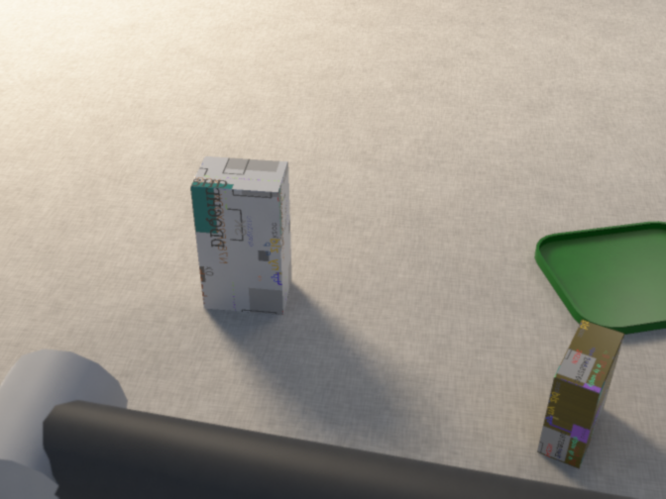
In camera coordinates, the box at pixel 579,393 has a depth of 71.4 cm.
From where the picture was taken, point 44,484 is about 33.2 cm away.
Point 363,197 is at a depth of 111.9 cm.
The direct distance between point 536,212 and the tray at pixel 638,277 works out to 16.6 cm.
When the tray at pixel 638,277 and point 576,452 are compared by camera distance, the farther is the tray at pixel 638,277.
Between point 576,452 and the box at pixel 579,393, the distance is 7.1 cm.
